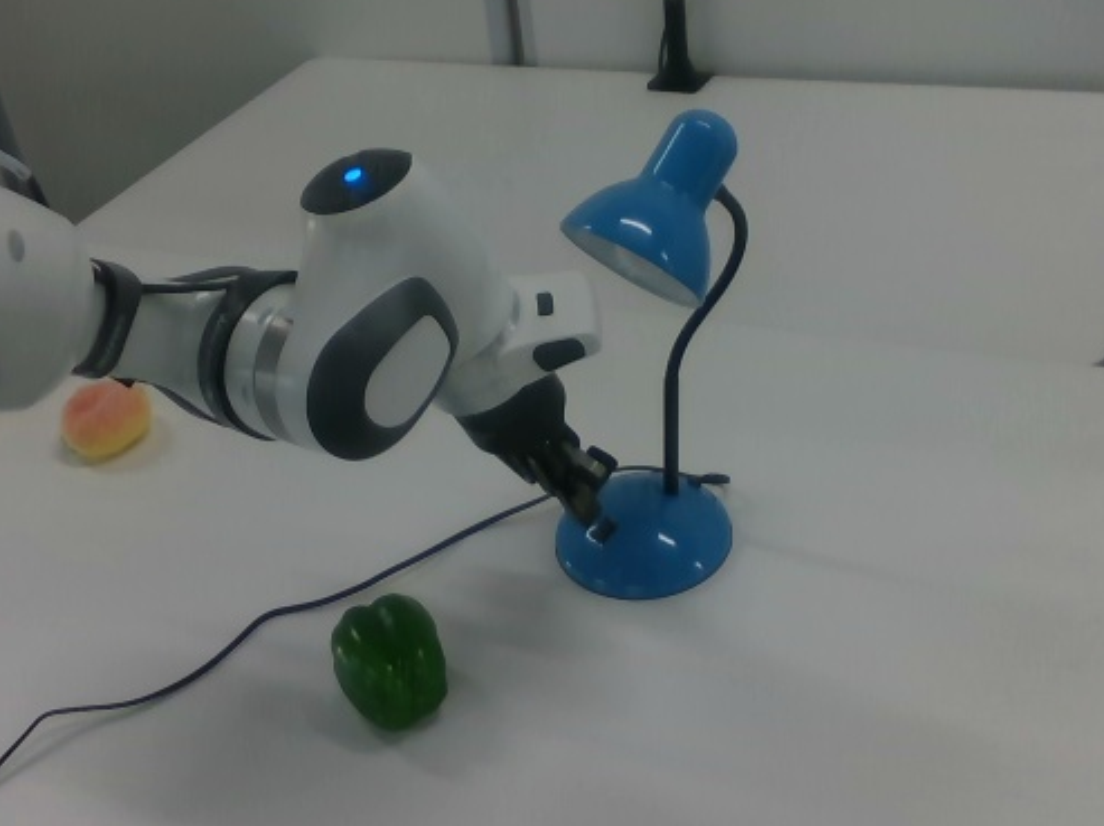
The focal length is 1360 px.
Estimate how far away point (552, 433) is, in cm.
91.0
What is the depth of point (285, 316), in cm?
77.0
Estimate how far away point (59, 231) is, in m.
0.611
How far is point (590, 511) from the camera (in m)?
0.999
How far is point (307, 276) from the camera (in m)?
0.768
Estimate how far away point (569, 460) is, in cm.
92.4
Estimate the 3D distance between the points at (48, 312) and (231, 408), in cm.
21.4
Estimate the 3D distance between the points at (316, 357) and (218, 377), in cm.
8.2
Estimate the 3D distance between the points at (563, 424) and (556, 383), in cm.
2.8
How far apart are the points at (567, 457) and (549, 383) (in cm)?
5.5
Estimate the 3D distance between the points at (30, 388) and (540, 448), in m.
0.403
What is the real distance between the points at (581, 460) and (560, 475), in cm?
3.5
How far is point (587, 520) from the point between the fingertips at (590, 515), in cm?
1.2
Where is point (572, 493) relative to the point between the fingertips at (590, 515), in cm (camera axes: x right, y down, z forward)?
-1.5, -2.1, -4.4
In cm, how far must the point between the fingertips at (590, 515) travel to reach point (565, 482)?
6.6
